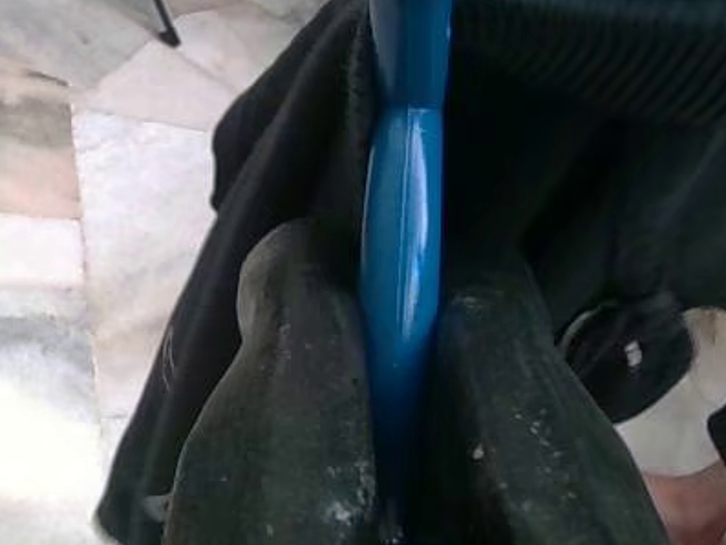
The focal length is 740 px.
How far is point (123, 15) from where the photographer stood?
1.24 metres

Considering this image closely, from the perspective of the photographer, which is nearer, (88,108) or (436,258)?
(436,258)

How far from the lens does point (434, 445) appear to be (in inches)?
2.77

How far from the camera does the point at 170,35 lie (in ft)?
3.99

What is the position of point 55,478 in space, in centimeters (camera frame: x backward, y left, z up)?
(-76.4, 32.3, -21.6)

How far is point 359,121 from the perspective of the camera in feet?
0.29

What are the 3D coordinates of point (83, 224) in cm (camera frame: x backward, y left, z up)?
(-95.7, 37.4, 6.5)

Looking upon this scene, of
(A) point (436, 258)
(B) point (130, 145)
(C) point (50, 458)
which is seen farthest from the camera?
(B) point (130, 145)

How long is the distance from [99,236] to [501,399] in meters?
0.96

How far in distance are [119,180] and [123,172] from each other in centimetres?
1.7

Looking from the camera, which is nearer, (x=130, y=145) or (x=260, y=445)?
(x=260, y=445)

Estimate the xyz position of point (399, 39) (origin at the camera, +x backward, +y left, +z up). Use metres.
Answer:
(-0.076, -0.004, 0.024)

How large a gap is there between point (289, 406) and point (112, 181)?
3.350ft

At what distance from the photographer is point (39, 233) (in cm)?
92.6

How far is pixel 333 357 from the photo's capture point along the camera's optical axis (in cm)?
6.7

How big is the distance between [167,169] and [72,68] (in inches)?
10.09

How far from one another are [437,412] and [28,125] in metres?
1.10

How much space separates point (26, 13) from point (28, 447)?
0.77m

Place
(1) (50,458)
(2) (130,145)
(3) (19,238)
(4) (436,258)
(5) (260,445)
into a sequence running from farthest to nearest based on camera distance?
1. (2) (130,145)
2. (3) (19,238)
3. (1) (50,458)
4. (4) (436,258)
5. (5) (260,445)

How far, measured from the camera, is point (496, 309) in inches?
2.96

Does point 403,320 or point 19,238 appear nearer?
point 403,320

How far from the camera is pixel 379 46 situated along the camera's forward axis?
0.260 ft

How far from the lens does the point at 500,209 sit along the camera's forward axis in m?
0.11
